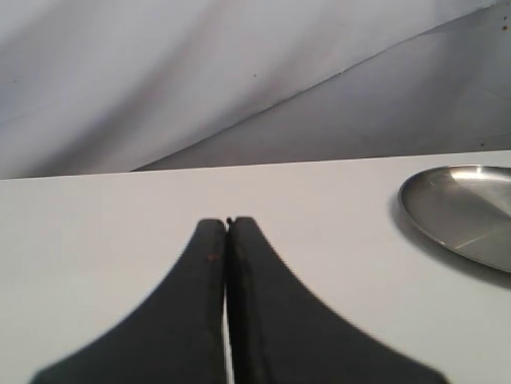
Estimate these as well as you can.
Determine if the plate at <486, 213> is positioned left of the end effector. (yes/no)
No.
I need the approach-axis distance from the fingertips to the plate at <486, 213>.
29.3 centimetres.
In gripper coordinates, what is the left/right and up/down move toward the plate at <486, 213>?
Right: 23.1 centimetres, down: 14.4 centimetres.
